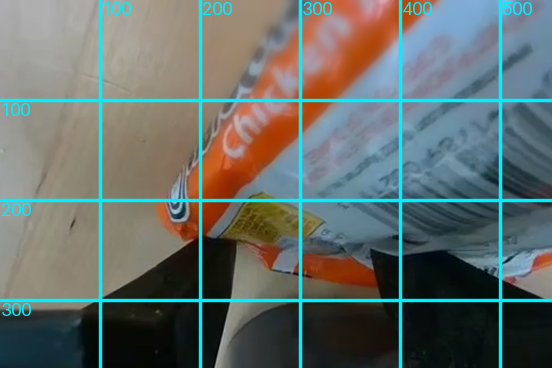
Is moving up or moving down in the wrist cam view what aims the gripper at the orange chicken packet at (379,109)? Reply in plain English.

Direction: up.

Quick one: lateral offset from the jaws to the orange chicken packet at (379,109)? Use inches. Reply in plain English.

My estimate is 0.2 in right.

